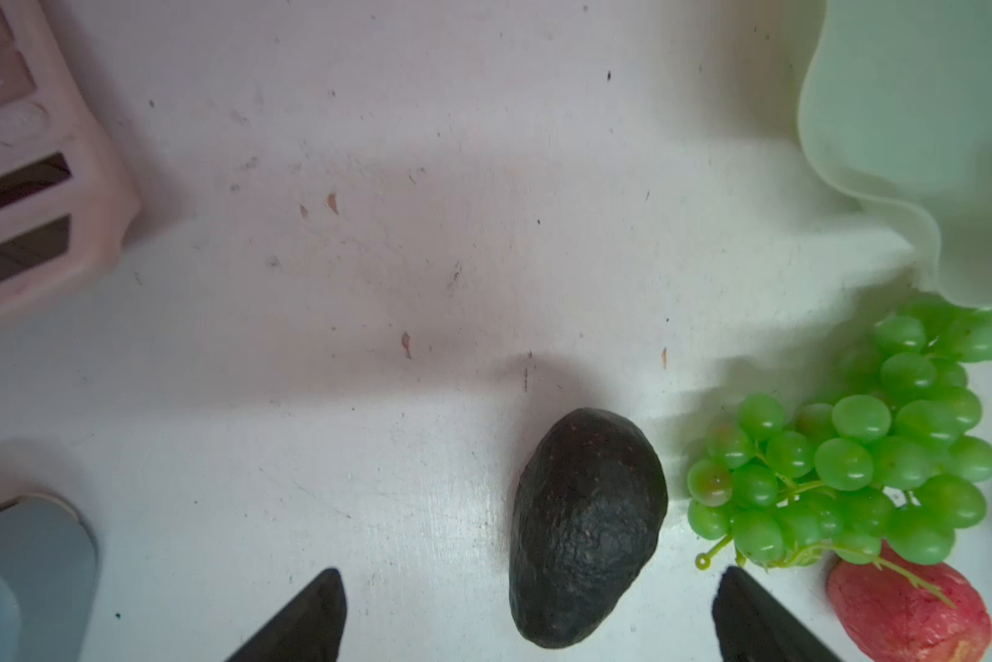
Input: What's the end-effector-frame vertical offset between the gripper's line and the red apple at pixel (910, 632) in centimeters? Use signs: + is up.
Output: -9.2
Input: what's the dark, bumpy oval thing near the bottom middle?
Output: It looks like an avocado, possibly a fake one.
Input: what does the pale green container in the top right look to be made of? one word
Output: Plastic
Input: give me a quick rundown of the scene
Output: A scuffed white surface seen from above, with a dark avocado-like item, a bunch of green grapes and a red fruit toward the lower right. A pale green container sits in the top right corner, a pink item with slots is at the top left, and a grey object is at the lower left. Two dark gripper tips show at the bottom edge.
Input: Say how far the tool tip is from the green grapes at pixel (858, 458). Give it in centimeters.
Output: 14.1
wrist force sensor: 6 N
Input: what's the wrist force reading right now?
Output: The wrist force sensor reads 6 N.
